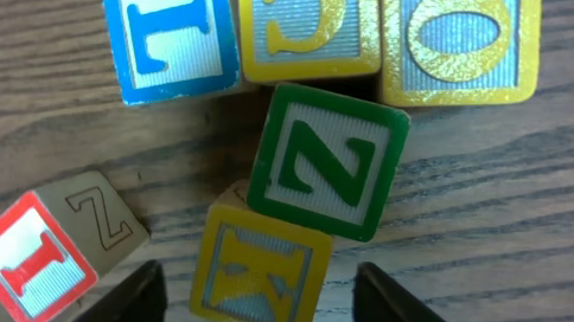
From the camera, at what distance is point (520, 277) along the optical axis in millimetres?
116

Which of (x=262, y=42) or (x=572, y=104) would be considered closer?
(x=262, y=42)

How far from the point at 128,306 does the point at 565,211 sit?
0.115m

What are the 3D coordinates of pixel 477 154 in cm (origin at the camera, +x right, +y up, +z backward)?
(5.3, 0.2, -11.2)

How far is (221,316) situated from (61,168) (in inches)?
3.02

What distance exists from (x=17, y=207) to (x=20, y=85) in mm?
51

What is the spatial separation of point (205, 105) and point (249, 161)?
0.072 ft

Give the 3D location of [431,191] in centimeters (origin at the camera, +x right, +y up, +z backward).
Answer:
(4.1, -0.9, -11.5)

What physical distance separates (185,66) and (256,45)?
1.7 cm

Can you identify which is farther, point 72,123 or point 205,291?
point 72,123

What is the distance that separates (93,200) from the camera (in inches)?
4.35

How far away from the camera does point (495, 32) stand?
0.079 meters

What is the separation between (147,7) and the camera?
84 millimetres

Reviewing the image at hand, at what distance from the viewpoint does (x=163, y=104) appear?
118 millimetres

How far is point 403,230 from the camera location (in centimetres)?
11.7

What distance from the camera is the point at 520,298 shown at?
4.62 inches

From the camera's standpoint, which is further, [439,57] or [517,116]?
[517,116]

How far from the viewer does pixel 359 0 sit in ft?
0.262

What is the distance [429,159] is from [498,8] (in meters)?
0.047

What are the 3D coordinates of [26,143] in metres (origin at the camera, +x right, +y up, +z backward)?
(-0.090, 0.006, -0.125)

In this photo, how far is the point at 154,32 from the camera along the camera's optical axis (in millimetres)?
84
